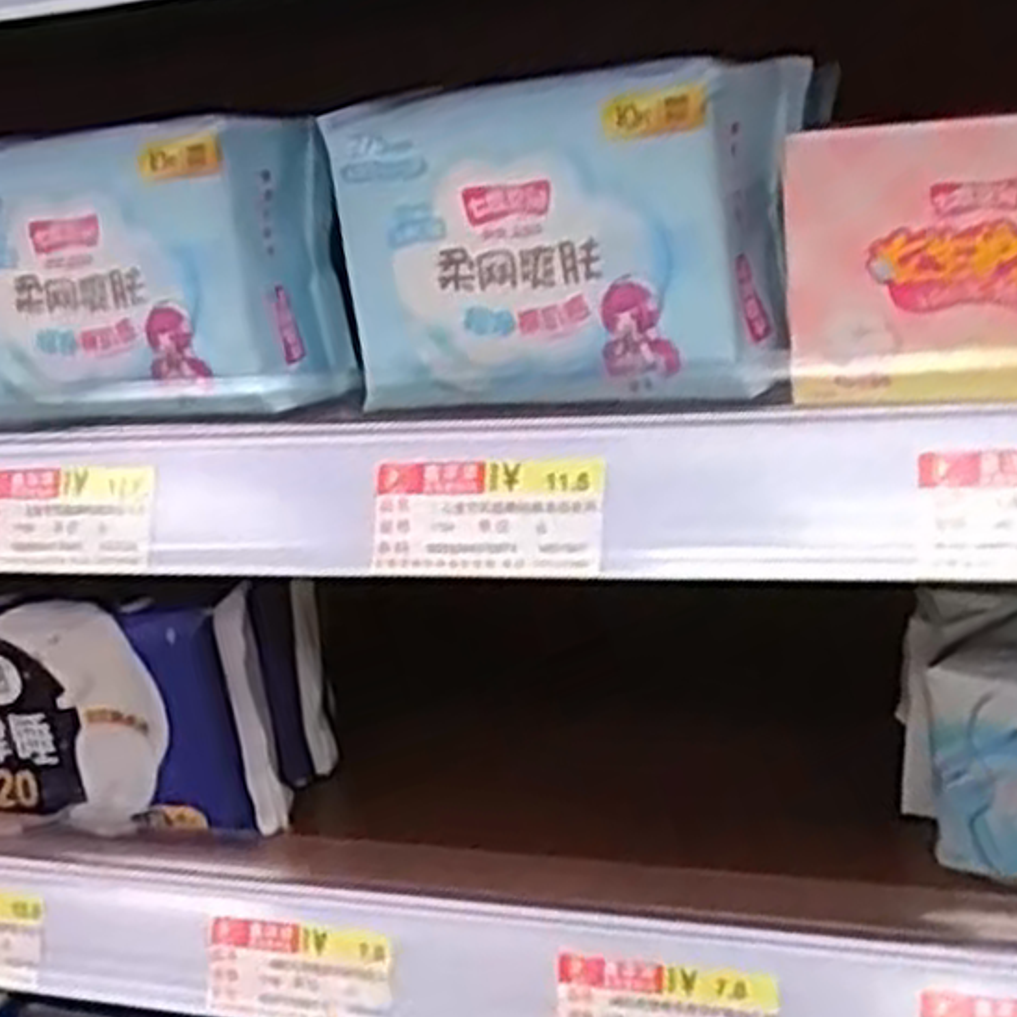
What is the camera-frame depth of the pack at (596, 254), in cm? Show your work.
Edges: (319, 122), (805, 122)
Physical size across the view ≈ 13.3 cm
Size in pixels = 805 - 319 = 486 px
Focal length ≈ 1400 px
Distance = focal length * physical size / size in pixels = 1400 * 13.3 / 486 = 38.3 cm
